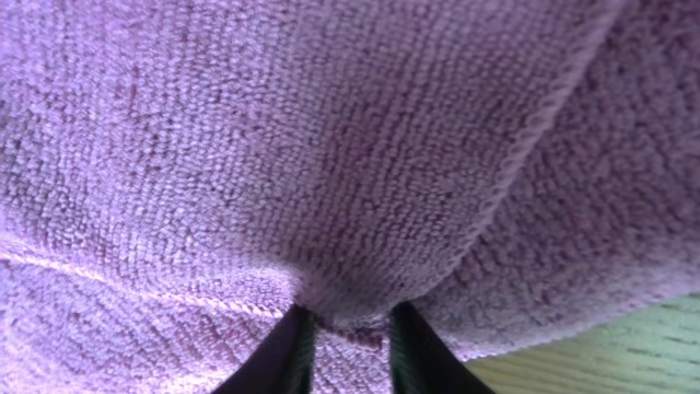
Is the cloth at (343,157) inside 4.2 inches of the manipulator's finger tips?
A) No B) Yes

B

